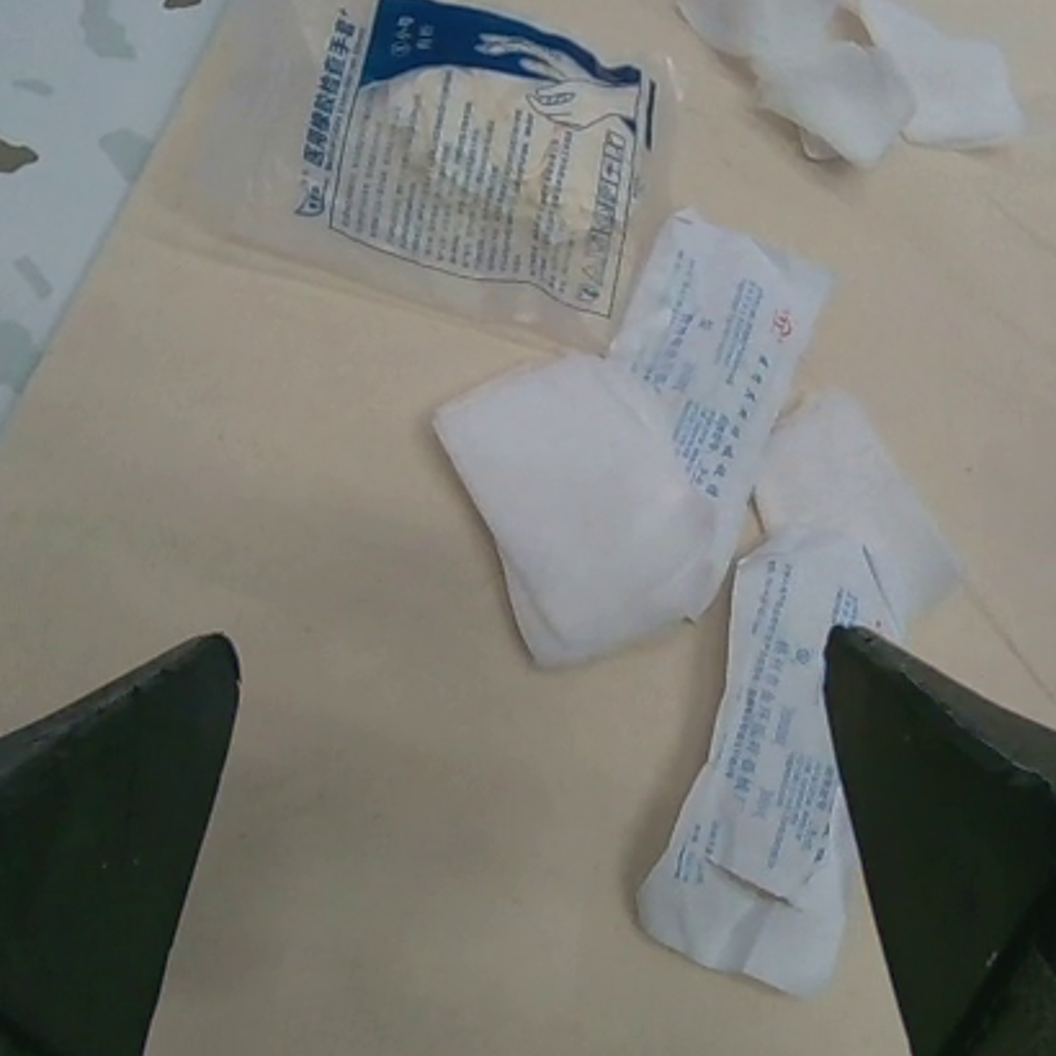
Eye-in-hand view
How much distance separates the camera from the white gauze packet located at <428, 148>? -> Roughly 25.9 centimeters.
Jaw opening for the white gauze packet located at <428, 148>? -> Roughly 11.7 centimeters.
